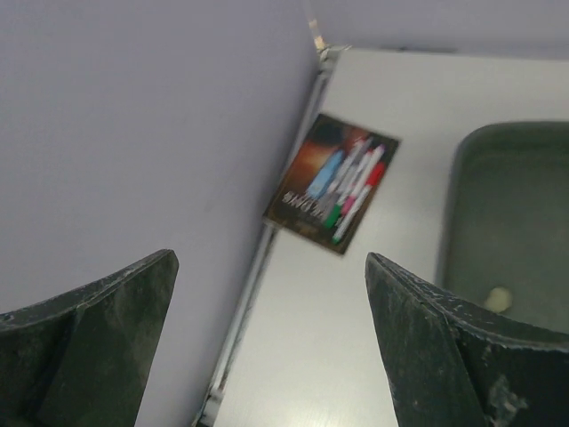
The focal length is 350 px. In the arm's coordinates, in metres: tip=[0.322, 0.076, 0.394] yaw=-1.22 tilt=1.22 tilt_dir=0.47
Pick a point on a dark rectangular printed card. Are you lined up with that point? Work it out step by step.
Dark rectangular printed card: pixel (332, 182)
Where the gripper would land, going straight down: (370, 312)
Error right in the picture ≈ -0.044 m
Error up in the picture ≈ 0.200 m
Picture right, in the arm's axes = (cos(yaw), sin(yaw)) = (cos(-1.22), sin(-1.22)) = (0.344, -0.939)
Picture up, in the arm's axes = (-sin(yaw), cos(yaw)) = (0.939, 0.344)
Move = error right × picture right + error up × picture up = -0.044 × (0.344, -0.939) + 0.200 × (0.939, 0.344) = (0.173, 0.110) m
Target = tip + move = (0.322, 0.076) + (0.173, 0.110) = (0.495, 0.186) m
Length of the move = √(0.173² + 0.110²) = 0.205 m
Lined up (within 0.02 m)? 0.205 ≥ 0.02, so no
